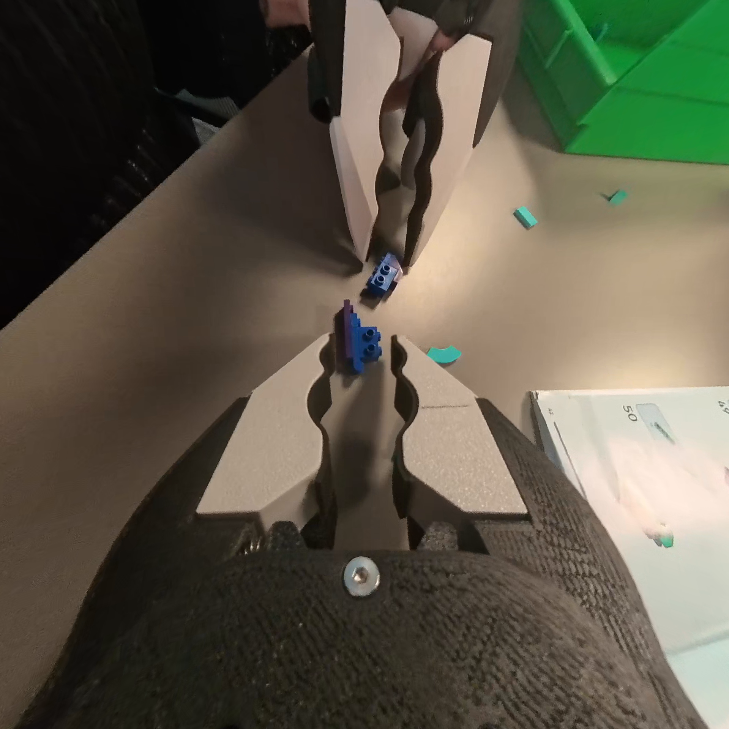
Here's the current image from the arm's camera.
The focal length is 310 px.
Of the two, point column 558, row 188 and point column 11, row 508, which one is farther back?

Point column 558, row 188

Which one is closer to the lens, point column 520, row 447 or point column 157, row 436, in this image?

Point column 520, row 447

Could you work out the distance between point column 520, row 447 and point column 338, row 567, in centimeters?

5.3 centimeters

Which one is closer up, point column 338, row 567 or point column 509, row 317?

Point column 338, row 567

